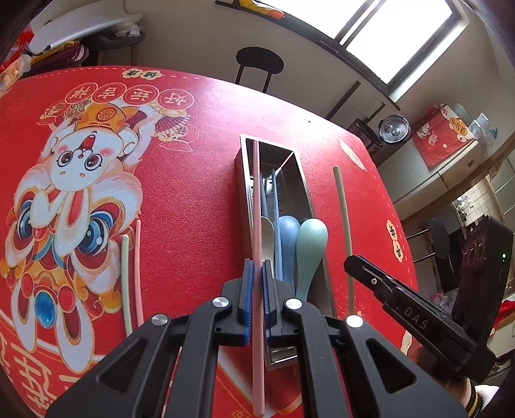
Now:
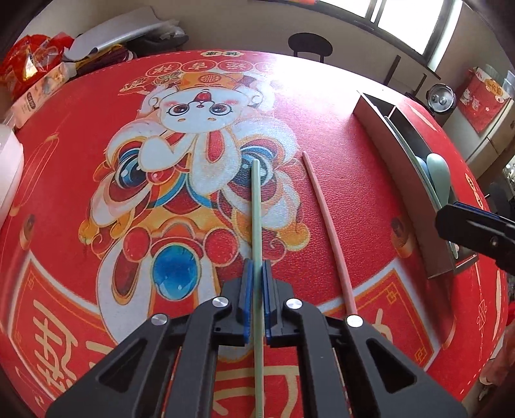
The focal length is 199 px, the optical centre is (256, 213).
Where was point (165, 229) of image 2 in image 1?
[39, 279]
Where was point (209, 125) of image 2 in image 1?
[78, 182]
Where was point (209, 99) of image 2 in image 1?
[91, 146]
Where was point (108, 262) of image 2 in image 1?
[15, 294]
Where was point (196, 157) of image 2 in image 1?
[61, 218]
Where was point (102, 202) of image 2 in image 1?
[10, 246]
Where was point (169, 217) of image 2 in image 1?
[42, 270]
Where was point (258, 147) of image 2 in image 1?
[104, 212]
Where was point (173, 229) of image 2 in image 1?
[43, 280]
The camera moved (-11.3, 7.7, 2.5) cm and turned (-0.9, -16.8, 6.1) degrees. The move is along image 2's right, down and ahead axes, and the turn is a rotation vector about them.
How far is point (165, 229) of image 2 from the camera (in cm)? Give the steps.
In image 1: (39, 279)
Lens distortion: too large to triangulate
Depth by eye ≈ 13.7 cm
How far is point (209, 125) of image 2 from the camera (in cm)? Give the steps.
In image 1: (78, 182)
Lens distortion: too large to triangulate
Depth by eye ≈ 20.0 cm
